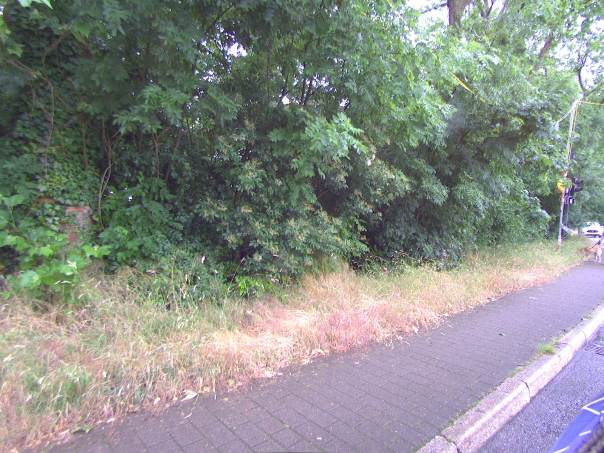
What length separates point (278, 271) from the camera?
496cm

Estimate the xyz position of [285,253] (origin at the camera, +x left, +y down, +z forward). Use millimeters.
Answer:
(222, 348, 5098)

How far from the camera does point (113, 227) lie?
4051mm

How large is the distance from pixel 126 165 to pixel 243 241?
206 centimetres

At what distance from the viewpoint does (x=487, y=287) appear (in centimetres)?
731

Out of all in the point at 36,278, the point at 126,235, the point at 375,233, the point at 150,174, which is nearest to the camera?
the point at 36,278

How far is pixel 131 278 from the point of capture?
161 inches

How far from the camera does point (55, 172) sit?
12.6 feet

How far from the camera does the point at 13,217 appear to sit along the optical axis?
3.61 m

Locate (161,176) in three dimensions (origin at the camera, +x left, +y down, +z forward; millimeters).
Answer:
(1772, -605, 4670)

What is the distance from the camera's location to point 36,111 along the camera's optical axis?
146 inches

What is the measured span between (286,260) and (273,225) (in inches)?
20.3

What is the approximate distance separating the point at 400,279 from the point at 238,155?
4.06 m

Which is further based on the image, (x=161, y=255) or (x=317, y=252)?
(x=317, y=252)

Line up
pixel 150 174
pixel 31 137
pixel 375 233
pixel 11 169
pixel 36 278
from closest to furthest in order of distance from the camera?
1. pixel 36 278
2. pixel 11 169
3. pixel 31 137
4. pixel 150 174
5. pixel 375 233

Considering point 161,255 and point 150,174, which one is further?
point 150,174

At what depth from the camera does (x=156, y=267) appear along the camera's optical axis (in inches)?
167

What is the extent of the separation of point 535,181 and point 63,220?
13414 mm

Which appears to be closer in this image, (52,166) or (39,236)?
(39,236)

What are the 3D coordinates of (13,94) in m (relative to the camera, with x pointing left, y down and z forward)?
(2.94, -1.29, 3.74)

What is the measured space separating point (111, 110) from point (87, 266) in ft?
5.33

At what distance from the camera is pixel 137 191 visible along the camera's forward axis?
167 inches

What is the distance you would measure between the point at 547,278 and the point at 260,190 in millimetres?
7842
